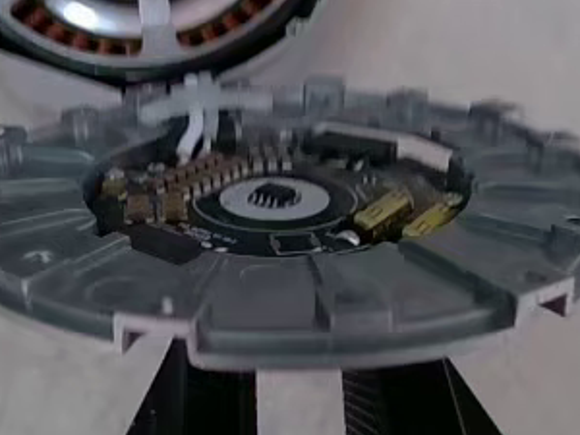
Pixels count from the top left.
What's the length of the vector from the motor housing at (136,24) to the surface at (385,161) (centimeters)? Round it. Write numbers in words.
seven centimetres
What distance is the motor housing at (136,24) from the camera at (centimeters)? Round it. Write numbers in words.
sixteen centimetres
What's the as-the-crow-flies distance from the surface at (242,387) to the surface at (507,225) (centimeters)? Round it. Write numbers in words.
four centimetres
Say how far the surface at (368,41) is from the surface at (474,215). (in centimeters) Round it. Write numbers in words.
eleven centimetres
